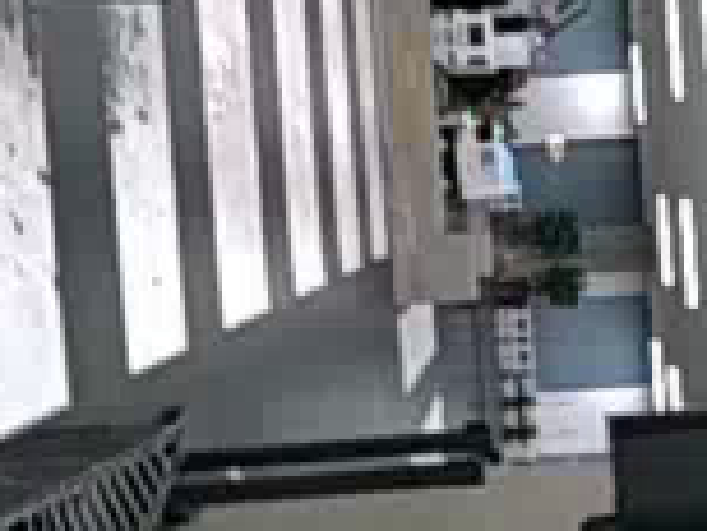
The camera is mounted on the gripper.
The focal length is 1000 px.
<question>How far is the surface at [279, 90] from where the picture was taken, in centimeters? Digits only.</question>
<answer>408.5</answer>
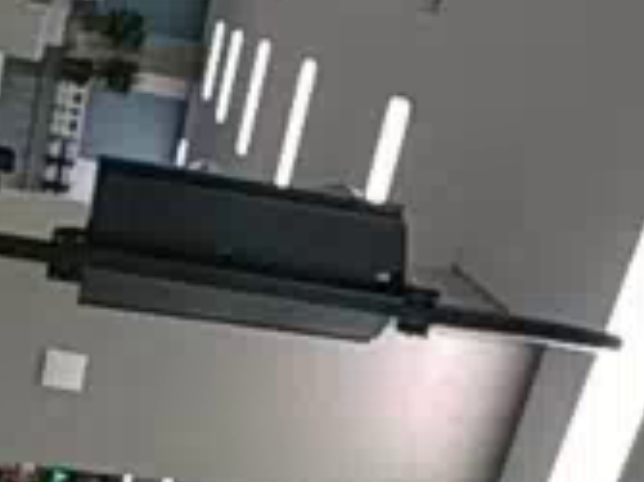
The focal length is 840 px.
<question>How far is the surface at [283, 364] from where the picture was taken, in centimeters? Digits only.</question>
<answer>259.1</answer>
